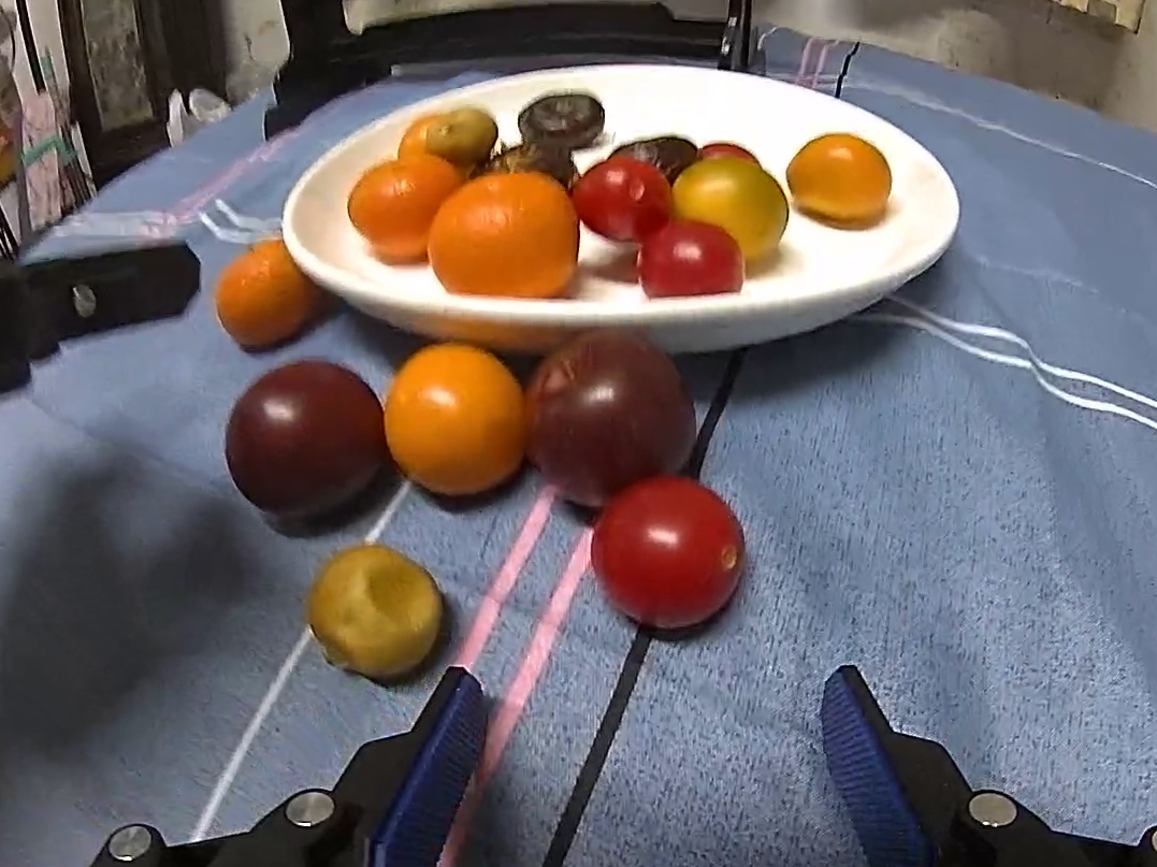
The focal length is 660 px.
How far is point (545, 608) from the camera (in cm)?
14.2
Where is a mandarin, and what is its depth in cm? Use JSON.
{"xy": [262, 292], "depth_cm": 18.8}
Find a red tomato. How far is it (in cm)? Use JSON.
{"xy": [668, 550], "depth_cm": 12.3}
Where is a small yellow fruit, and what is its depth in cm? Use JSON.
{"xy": [375, 609], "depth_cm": 11.8}
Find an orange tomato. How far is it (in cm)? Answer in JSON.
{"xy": [456, 416], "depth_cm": 14.3}
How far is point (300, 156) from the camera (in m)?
0.323
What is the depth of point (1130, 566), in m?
0.141
